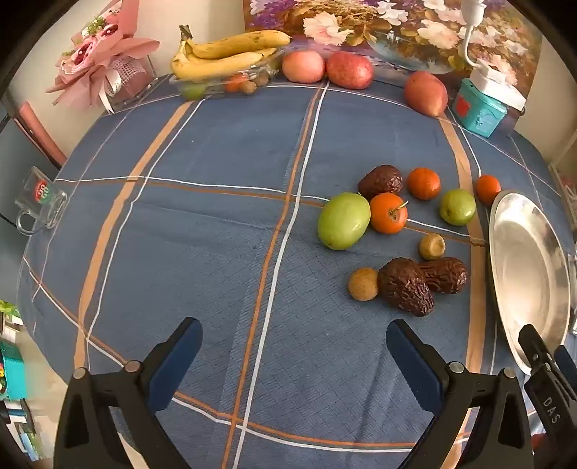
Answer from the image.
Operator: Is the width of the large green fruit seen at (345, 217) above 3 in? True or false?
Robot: False
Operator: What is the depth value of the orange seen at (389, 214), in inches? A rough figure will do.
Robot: The camera is 7 in from the orange seen at (389, 214).
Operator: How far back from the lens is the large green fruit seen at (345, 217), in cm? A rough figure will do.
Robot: It's 16 cm away.
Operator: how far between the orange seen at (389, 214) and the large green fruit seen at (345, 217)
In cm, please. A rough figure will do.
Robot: ~4 cm
